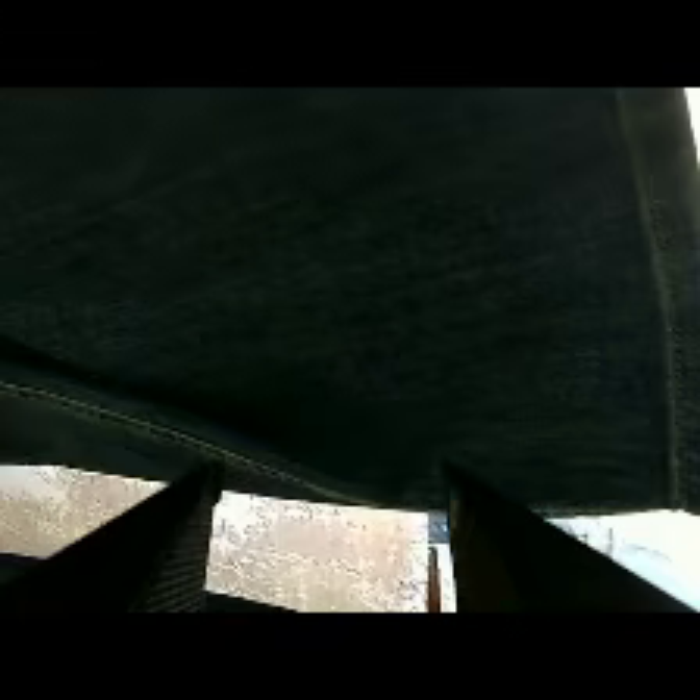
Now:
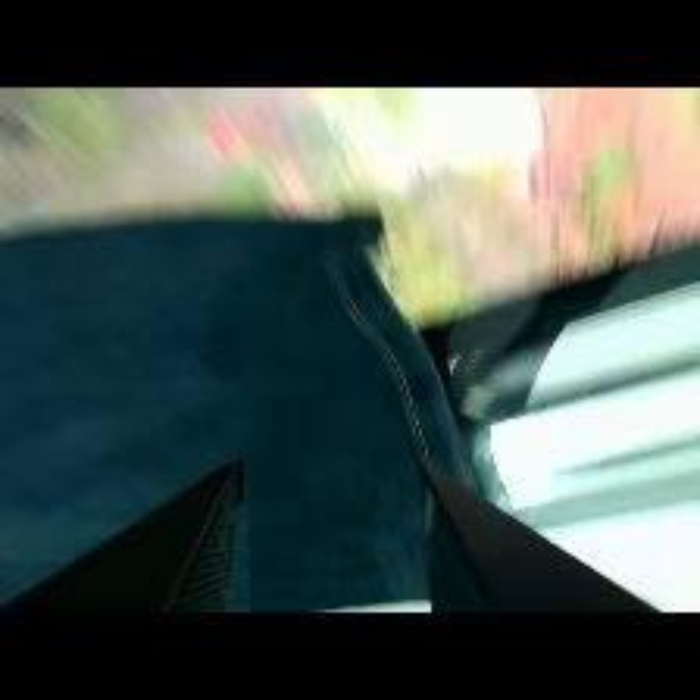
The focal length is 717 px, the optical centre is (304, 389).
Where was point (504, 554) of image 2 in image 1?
on the gripper
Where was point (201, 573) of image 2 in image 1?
on the gripper
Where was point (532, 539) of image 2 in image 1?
on the gripper
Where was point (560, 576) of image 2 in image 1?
on the gripper
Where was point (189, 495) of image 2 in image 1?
on the gripper
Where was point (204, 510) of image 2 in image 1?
on the gripper
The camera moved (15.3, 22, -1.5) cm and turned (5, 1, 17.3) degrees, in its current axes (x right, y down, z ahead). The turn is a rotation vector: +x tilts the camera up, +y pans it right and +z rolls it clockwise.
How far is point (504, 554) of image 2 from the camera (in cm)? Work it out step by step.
In image 1: it moves with the camera, so can't triangulate
Depth ≈ 11.8 cm
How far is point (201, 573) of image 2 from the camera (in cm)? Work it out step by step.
In image 1: it moves with the camera, so can't triangulate
Depth ≈ 13.1 cm
